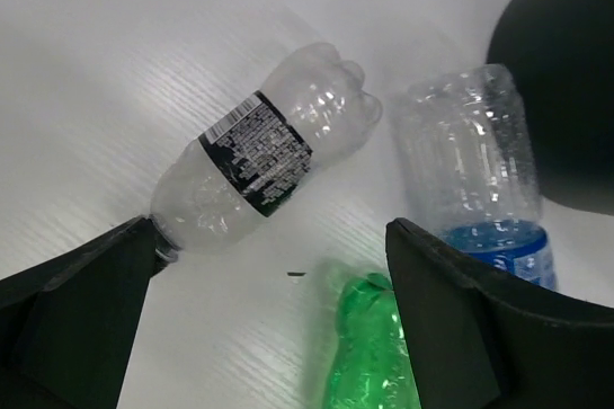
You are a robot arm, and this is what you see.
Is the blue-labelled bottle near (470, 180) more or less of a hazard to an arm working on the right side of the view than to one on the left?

more

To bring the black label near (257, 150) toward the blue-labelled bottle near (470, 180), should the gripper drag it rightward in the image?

yes

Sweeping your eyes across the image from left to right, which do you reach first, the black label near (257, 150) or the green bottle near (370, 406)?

the black label

